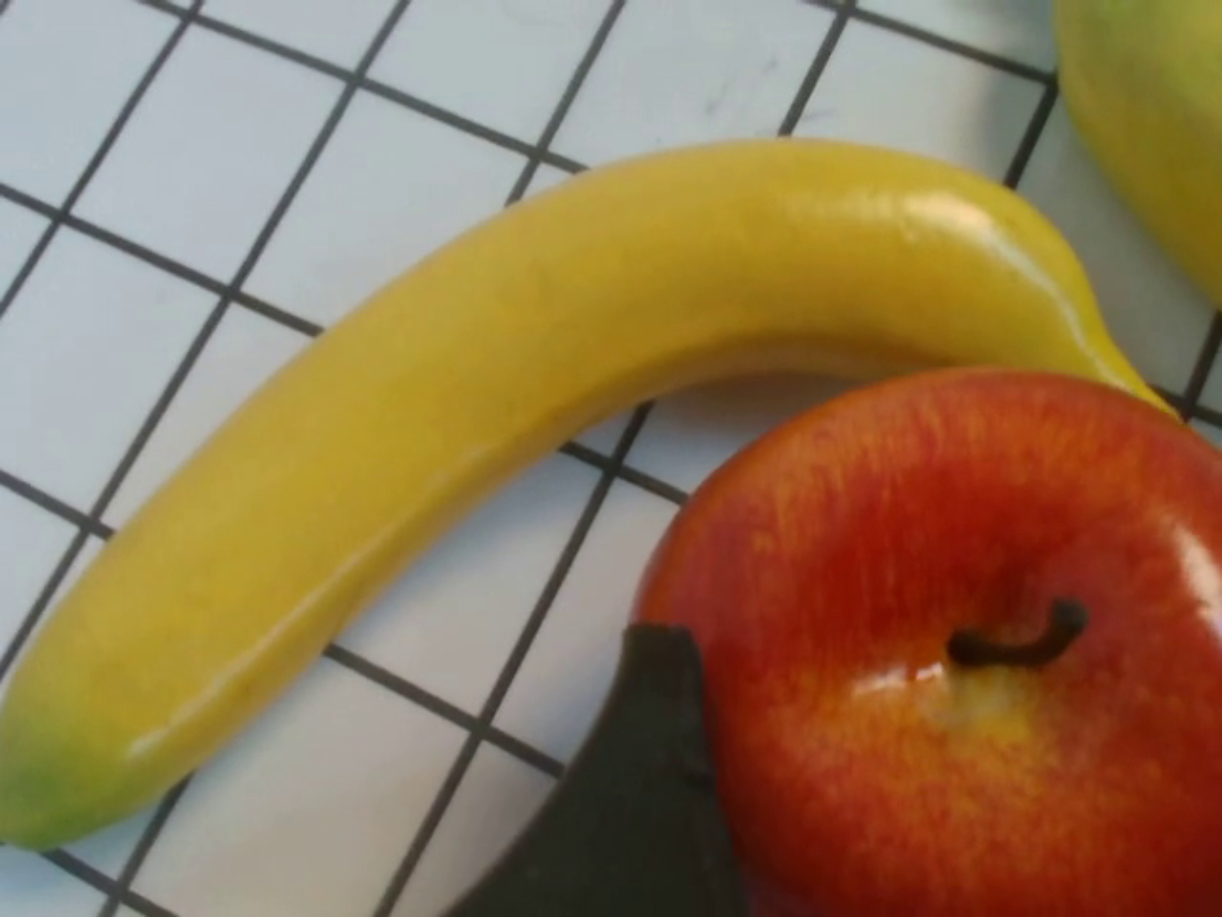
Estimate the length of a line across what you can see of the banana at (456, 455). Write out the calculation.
Real span ≈ 15.7 cm
Endpoints: (50, 616), (1049, 223)
Span in the image = √((1049 - 50)² + (616 - 223)²) = 1074 px
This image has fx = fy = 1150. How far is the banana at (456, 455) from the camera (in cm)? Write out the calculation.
Depth = focal length · real span / span in the image = 1150 · 15.7 / 1074 = 16.8 cm
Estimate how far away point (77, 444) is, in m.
0.213
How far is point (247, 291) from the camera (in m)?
0.218
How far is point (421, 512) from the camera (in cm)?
17.0
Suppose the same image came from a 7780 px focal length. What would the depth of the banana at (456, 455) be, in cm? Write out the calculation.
Depth = focal length · real span / span in the image = 7780 · 15.7 / 1074 = 113.7 cm
